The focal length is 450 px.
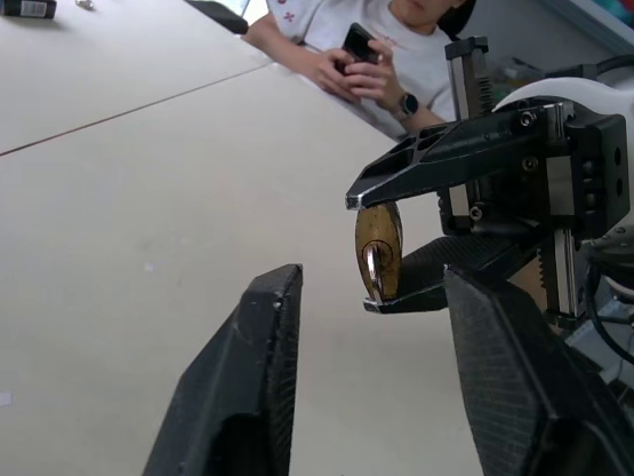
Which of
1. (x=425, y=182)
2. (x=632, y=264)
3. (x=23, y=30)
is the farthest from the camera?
(x=23, y=30)

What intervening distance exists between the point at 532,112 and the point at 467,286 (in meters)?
0.088

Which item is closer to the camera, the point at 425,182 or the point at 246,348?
the point at 246,348

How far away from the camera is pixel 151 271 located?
0.246m

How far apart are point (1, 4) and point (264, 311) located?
445mm

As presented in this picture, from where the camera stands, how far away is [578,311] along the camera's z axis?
0.493 ft

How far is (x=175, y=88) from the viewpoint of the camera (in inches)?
17.28

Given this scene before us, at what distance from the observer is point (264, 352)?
0.066m

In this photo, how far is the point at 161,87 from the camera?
1.396 ft

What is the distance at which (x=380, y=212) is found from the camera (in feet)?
0.408

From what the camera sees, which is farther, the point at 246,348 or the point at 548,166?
the point at 548,166

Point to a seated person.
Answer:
[383, 38]

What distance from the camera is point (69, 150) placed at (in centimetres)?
29.0

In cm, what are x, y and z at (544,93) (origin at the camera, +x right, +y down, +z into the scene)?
(8.9, -5.7, 17.4)

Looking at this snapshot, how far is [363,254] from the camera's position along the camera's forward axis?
0.127 meters

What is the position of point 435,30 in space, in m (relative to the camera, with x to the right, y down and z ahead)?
(0.264, -0.463, 0.999)

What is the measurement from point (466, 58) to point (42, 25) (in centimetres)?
39.9
